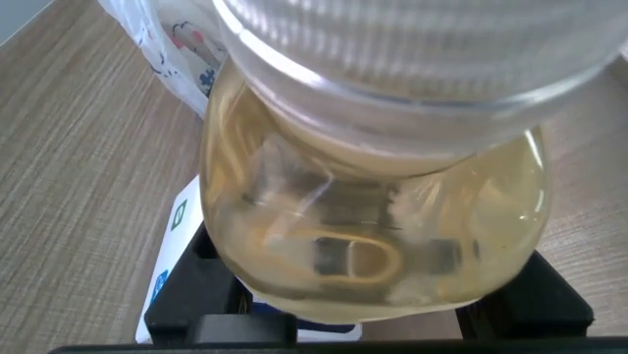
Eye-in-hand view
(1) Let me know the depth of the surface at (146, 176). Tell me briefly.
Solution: Around 22.4 centimeters.
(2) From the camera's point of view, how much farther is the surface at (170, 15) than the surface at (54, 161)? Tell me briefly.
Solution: Roughly 11.2 centimeters farther from the camera.
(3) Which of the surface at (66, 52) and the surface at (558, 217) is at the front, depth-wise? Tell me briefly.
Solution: The surface at (66, 52) is nearer.
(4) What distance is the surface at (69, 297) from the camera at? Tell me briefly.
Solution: Estimated at 16.4 centimeters.
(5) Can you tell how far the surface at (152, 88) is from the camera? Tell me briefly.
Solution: About 26.6 centimeters.
